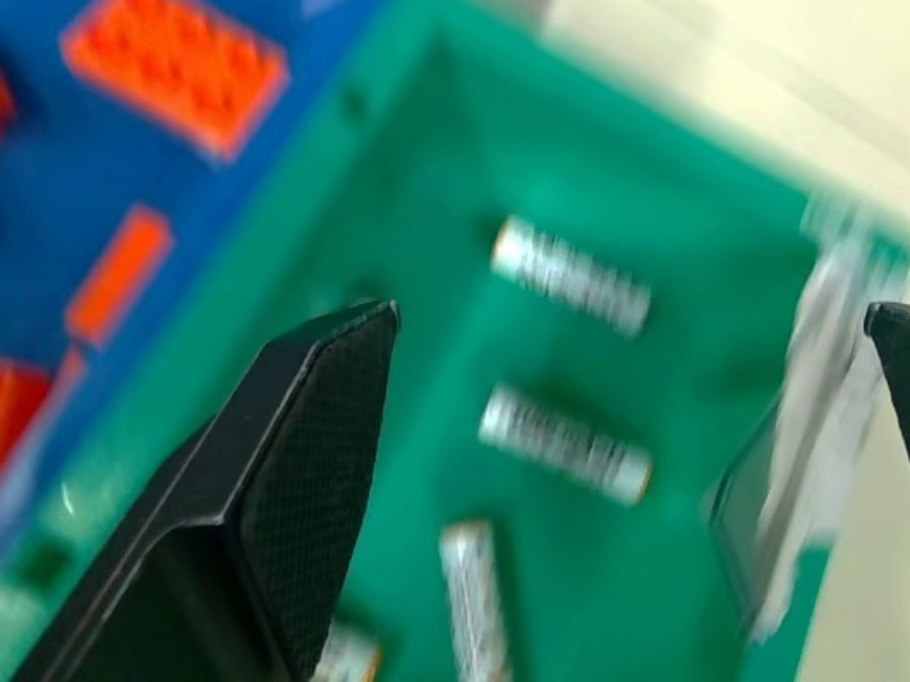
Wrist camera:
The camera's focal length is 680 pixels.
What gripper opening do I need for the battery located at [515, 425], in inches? 0.6 in or so.
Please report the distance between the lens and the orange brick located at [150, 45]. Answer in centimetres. Its depth is about 18.1 cm.
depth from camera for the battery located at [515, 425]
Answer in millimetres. It's about 194 mm away.
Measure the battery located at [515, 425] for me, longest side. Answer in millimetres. 51 mm.
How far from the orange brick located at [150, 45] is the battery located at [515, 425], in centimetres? They're about 14.4 cm apart.
